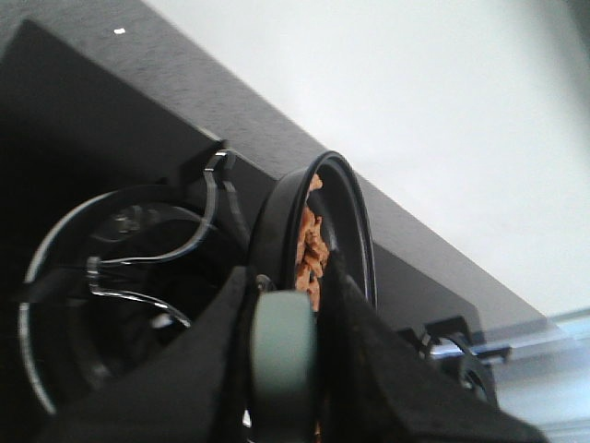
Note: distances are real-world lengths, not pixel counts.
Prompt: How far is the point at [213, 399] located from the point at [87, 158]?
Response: about 285 millimeters

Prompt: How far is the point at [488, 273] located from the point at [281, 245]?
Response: about 822 millimeters

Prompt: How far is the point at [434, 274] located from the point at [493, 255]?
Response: about 183 millimeters

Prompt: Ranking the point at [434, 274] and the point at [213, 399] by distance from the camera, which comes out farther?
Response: the point at [434, 274]

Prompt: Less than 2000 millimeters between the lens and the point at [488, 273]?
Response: yes

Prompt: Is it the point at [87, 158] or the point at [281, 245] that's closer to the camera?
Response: the point at [281, 245]

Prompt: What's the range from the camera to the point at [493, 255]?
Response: about 808 millimeters

